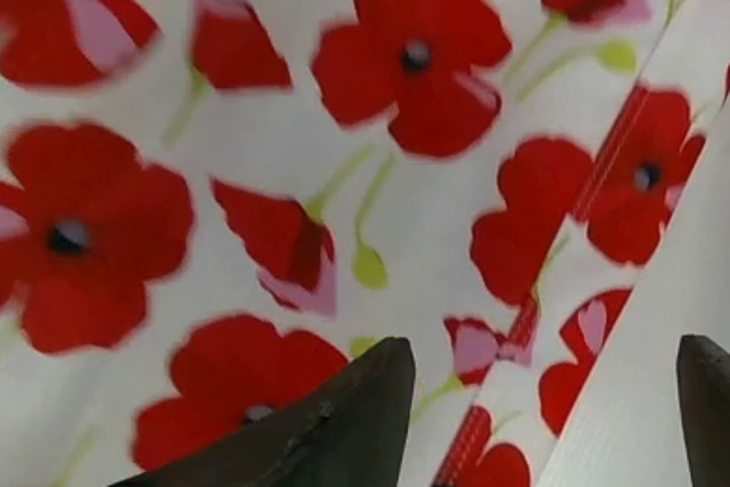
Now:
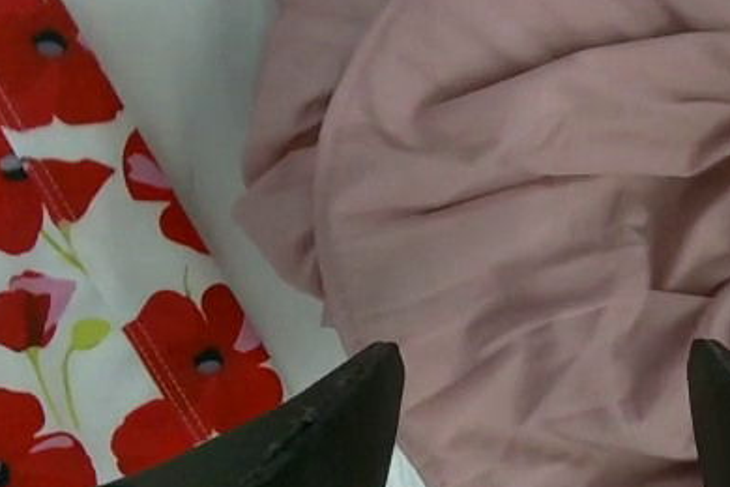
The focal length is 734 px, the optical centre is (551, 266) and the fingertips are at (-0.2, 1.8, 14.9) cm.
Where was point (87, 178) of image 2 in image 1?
out of view
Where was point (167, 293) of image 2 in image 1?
[685, 102]
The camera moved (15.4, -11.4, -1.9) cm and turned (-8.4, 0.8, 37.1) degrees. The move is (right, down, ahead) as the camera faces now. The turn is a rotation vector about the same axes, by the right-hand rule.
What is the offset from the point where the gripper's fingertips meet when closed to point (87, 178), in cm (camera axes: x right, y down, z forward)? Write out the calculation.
Same point in image 1: out of view, so can't triangulate
Depth by eye ≈ 25.6 cm
Right of the camera ≈ -16.4 cm
Down from the camera ≈ -3.1 cm
From the fingertips = (right, down, depth) - fingertips = (-16.4, -3.1, 25.6) - (-0.2, 1.8, 14.9) = (-16.2, -4.9, 10.7) cm
Would closing now pinch that exact spot? no
